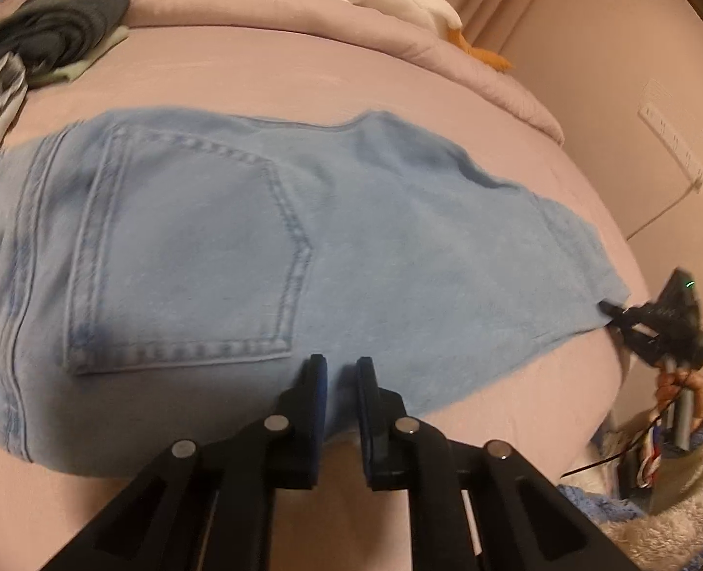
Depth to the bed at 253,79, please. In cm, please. around 21.7cm
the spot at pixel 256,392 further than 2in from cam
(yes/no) yes
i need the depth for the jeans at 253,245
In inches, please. around 4.6in
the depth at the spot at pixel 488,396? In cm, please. around 13.1cm
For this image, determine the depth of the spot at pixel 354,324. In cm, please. around 12.3cm
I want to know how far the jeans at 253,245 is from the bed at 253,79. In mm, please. around 206mm
